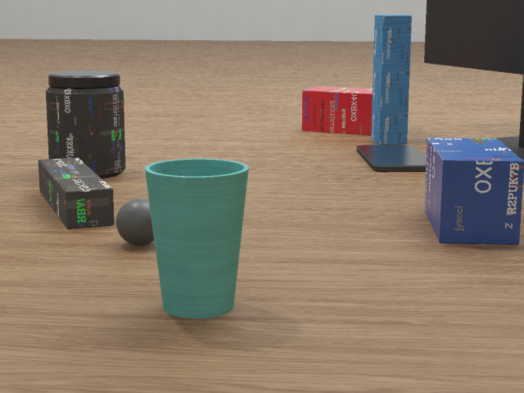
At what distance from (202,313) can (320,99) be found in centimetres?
86.8

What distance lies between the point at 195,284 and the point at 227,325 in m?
0.033

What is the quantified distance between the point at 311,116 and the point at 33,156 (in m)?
0.447

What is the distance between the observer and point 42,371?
51.9 centimetres

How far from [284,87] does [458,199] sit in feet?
4.627

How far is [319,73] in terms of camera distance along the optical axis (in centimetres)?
256.5

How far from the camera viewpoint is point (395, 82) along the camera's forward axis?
1.305 m

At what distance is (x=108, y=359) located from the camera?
535 mm

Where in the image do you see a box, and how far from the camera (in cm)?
(473,191), 78.0 cm

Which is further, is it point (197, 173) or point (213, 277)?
point (197, 173)

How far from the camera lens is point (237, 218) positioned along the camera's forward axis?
23.57 inches

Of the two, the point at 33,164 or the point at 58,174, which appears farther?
the point at 33,164

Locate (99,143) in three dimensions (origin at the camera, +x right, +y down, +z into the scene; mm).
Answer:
(-185, -60, 1051)

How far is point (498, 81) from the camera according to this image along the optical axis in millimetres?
2332

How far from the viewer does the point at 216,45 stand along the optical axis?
402.4cm

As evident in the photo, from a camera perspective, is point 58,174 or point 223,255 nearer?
point 223,255

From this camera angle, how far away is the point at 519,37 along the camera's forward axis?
1263mm

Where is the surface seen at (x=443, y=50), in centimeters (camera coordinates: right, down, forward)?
(28.1, -22.6, 143.2)
